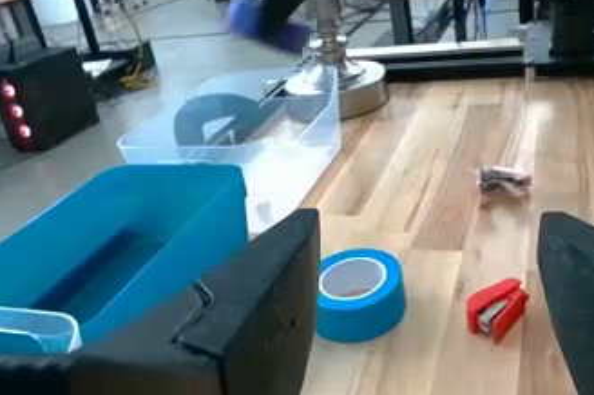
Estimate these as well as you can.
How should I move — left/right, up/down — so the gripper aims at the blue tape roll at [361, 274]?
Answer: Left: 2.3 cm, down: 15.1 cm.
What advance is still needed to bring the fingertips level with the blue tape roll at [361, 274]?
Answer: 23.2 cm.
